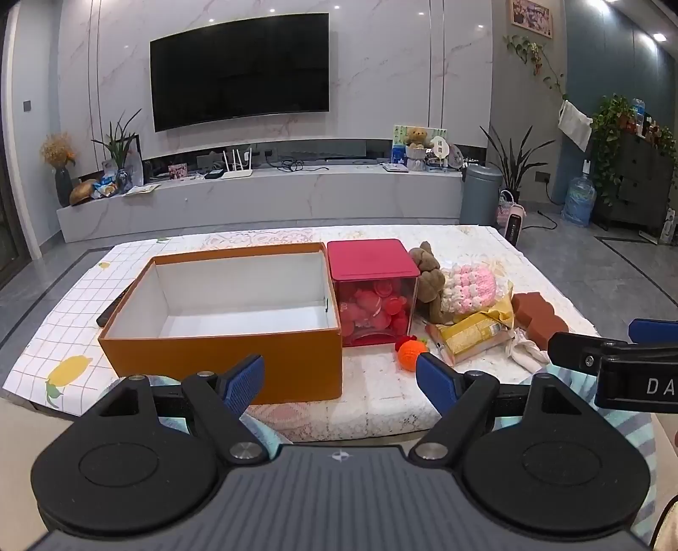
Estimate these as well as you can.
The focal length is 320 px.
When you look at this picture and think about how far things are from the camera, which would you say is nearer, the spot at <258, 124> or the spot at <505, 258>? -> The spot at <505, 258>
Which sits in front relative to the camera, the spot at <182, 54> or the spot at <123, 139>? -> The spot at <182, 54>
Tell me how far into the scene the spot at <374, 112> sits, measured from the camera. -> About 185 cm
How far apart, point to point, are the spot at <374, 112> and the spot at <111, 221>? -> About 199 cm
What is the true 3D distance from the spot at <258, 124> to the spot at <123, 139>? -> About 100 cm
